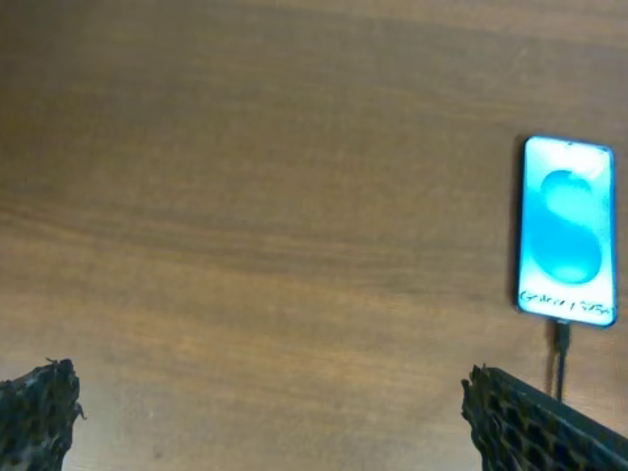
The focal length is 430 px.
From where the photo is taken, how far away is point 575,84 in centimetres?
42.6

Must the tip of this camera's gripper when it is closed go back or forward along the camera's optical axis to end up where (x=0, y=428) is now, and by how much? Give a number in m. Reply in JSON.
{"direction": "back", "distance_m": 0.029}

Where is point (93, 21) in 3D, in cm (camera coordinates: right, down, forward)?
(-22.6, -22.0, 41.6)

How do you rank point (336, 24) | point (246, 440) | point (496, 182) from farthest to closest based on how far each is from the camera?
1. point (336, 24)
2. point (496, 182)
3. point (246, 440)

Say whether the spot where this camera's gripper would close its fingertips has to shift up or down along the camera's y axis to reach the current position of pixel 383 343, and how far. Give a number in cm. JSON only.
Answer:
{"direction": "down", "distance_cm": 5.2}

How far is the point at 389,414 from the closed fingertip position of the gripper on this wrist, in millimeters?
263

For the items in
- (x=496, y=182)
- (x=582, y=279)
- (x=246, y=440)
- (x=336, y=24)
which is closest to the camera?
(x=246, y=440)

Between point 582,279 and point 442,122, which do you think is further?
point 442,122

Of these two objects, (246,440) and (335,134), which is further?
(335,134)

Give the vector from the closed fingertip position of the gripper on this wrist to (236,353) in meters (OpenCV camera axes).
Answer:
(-0.053, 0.060, 0.238)

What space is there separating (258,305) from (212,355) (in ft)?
0.175

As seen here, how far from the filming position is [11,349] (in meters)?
0.321

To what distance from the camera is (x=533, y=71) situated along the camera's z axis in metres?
0.428

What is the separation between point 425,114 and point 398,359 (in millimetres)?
224

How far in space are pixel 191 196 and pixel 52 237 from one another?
0.409 ft

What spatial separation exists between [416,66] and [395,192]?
13.6 centimetres

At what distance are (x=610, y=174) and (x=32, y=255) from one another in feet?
1.659

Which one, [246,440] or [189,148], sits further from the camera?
[189,148]

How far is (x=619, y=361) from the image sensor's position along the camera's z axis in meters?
0.352

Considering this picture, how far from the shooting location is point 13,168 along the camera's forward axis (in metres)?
0.365

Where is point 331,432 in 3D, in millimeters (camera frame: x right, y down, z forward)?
(13, 149, 322)

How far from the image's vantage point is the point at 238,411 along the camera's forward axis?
32.1 cm

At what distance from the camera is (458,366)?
342 mm

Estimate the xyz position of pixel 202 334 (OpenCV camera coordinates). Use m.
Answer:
(-0.090, 0.079, 0.335)

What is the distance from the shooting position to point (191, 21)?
422mm

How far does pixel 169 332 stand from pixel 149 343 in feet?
0.057

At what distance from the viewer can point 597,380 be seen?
0.346 metres
